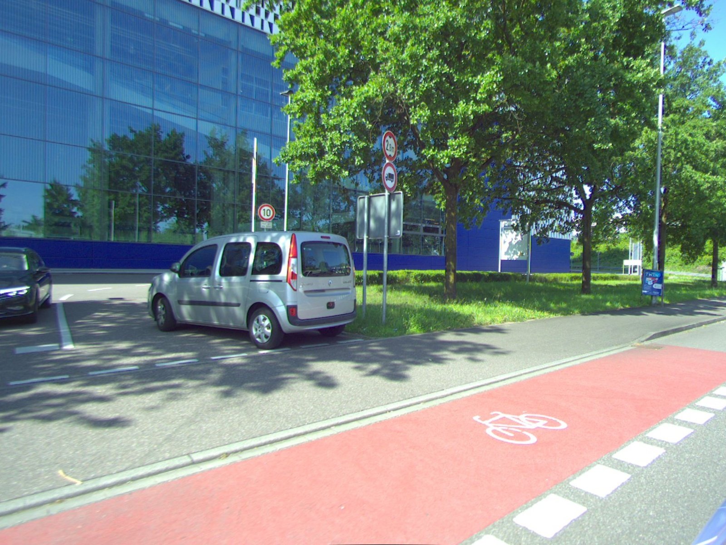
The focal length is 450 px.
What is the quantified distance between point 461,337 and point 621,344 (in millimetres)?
3170

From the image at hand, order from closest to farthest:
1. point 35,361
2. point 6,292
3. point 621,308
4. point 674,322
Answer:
point 35,361 → point 6,292 → point 674,322 → point 621,308

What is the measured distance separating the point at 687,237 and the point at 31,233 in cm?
4566

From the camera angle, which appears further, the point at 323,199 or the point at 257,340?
the point at 323,199

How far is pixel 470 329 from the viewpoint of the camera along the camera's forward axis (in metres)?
9.15

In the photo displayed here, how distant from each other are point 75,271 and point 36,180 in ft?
17.1

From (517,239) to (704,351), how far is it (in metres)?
22.1

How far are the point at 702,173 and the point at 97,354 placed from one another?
2017 cm

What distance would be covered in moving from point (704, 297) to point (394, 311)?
1674cm

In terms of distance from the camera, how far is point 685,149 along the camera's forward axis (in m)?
16.9

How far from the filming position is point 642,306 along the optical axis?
571 inches

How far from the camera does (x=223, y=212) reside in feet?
177

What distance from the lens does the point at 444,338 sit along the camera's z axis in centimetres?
825

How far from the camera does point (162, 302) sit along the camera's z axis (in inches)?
336

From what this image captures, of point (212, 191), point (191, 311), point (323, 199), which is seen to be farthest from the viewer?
point (323, 199)

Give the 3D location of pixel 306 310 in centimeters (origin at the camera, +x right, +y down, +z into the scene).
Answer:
(-83, 54, 674)

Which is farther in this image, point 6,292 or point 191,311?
point 6,292

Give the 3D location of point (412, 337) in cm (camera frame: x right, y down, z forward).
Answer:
(90, 112, 810)

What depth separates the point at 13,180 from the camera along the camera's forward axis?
24754 millimetres

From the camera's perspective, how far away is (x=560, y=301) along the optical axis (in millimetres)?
16131

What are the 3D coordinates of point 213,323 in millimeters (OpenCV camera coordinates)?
(-2477, 809, 7676)

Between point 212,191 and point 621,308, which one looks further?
point 212,191

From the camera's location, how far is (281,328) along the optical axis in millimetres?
6743
